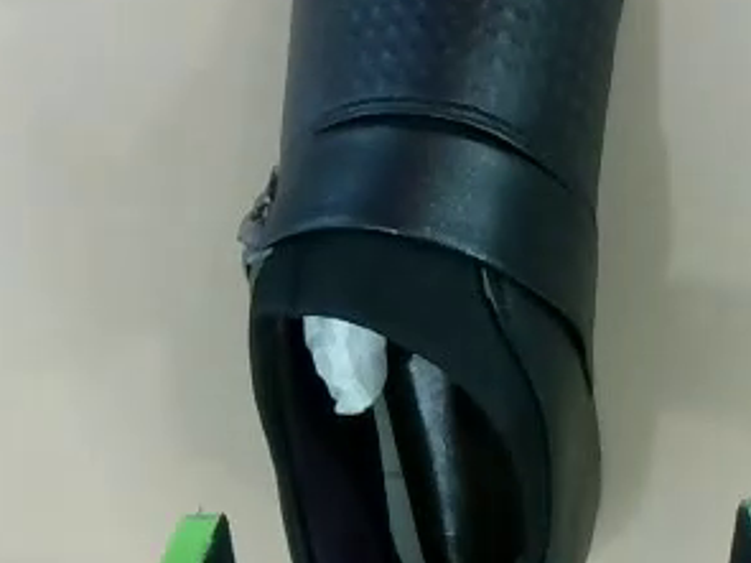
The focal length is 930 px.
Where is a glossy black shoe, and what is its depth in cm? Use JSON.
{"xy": [423, 222], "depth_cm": 16.9}
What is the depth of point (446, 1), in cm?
18.3
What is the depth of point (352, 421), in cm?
21.2
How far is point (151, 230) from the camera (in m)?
0.30
